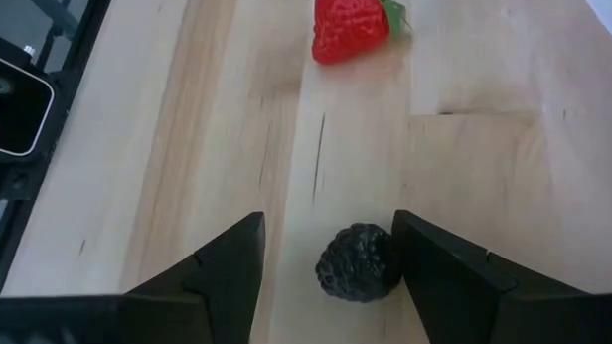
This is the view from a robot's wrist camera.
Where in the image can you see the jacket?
not in frame
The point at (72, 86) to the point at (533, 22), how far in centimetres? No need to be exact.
23
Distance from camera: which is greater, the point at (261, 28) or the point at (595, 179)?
point at (261, 28)
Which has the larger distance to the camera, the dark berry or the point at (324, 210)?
point at (324, 210)
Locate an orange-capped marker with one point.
not found
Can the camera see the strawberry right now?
yes
